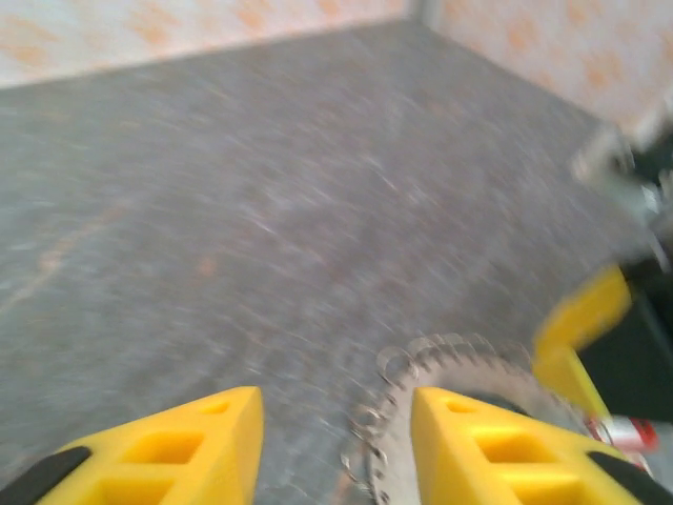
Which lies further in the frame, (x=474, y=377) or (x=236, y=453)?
(x=474, y=377)

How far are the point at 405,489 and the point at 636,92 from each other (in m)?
0.619

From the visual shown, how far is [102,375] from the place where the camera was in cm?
25.1

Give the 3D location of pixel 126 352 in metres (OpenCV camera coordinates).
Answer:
(-0.131, 0.063, 0.262)

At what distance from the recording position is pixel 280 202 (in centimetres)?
37.3

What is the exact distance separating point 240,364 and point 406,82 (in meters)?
0.455

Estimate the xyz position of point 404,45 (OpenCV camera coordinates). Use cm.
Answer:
(11.5, -32.7, 64.7)

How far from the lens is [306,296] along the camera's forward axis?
30.8cm

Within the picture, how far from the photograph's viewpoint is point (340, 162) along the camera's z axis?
42.3 cm

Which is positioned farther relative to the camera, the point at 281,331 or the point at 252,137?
the point at 252,137

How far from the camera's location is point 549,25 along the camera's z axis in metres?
0.619

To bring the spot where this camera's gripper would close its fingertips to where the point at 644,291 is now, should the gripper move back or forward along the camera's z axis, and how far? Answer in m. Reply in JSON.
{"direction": "forward", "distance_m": 0.079}

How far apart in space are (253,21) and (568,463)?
2.163 feet

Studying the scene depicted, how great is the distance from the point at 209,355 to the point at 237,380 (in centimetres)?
2.6

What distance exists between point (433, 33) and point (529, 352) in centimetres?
60.4

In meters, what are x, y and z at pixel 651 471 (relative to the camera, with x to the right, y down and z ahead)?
(0.194, 0.133, 0.250)

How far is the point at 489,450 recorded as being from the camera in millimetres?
73

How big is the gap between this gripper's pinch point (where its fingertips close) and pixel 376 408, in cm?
17.7

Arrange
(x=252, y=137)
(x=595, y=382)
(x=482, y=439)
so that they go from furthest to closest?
(x=252, y=137), (x=595, y=382), (x=482, y=439)

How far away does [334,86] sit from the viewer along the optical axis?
0.530 m

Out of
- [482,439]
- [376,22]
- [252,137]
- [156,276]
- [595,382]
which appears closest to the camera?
[482,439]

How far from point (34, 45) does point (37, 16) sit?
0.031 meters

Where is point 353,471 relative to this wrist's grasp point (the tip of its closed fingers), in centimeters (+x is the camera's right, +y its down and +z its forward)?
(1.1, 8.8, 13.8)

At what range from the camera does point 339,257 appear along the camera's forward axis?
0.337m

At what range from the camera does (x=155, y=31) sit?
0.517 meters

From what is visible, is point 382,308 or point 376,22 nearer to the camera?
point 382,308

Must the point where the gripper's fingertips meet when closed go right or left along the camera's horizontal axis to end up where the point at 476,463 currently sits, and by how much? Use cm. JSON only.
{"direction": "right", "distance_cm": 2.1}
